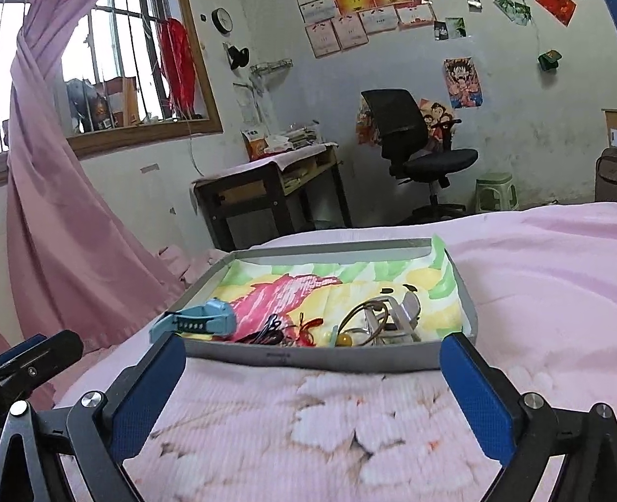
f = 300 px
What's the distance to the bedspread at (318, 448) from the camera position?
183 mm
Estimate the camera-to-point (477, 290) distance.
340 mm
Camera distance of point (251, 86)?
1800 mm
